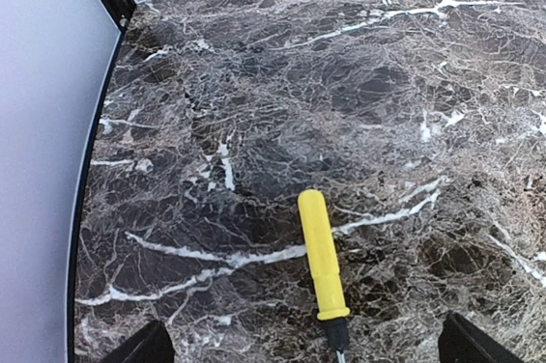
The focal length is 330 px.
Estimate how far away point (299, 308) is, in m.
0.192
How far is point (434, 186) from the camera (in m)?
0.216
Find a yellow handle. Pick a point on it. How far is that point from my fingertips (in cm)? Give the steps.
Where the fingertips would meet: pixel (307, 339), depth ≈ 9.2 cm
Yellow handle: pixel (312, 207), depth ≈ 20.3 cm
Ahead = object depth - fingertip depth = 20.3 - 9.2 = 11.1 cm
Right of the fingertips ≈ 0.6 cm
Down from the fingertips ≈ -2.8 cm
Total distance = √(ahead² + right² + down²) = √(11.1² + 0.6² + (-2.8)²) = 11.5 cm
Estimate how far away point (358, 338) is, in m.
0.181
